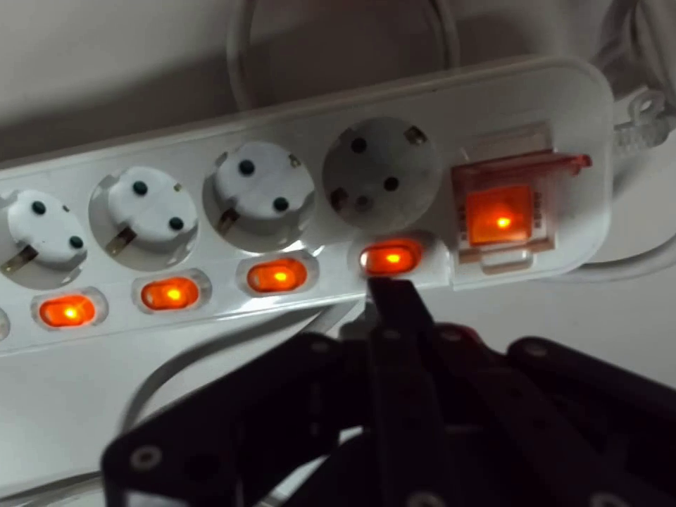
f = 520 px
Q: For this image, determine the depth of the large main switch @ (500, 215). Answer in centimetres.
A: 18.3 centimetres
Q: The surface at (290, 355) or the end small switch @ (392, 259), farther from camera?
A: the end small switch @ (392, 259)
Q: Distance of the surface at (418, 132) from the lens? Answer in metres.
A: 0.175 metres
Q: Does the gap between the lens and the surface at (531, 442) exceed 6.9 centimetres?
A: yes
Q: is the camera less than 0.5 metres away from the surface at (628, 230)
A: yes
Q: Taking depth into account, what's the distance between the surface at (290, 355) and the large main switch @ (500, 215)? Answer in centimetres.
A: 10.1 centimetres
